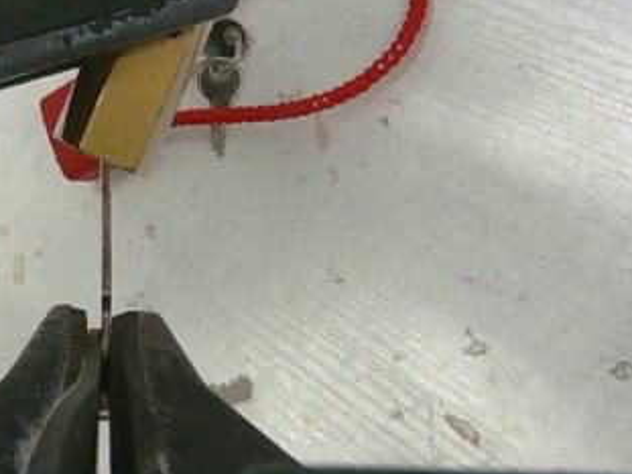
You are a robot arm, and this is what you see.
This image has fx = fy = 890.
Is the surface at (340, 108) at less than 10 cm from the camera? no
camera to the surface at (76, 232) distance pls 32.4 cm
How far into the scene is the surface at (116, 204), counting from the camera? 31.7 cm
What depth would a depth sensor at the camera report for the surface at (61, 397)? 9.7 cm
